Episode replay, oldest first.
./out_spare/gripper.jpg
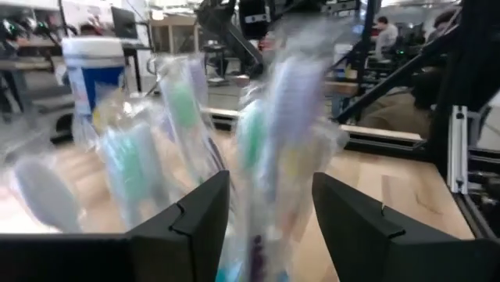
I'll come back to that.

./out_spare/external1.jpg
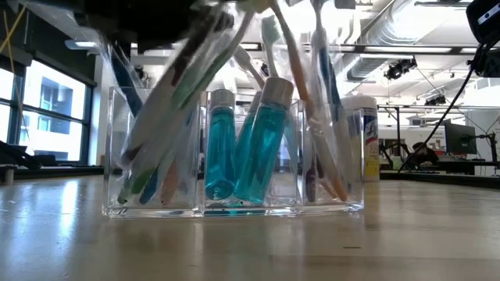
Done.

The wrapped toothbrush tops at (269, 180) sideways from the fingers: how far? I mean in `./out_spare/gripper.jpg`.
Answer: Left: 0.2 cm
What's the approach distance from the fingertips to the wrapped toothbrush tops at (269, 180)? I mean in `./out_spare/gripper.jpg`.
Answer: 1.0 cm
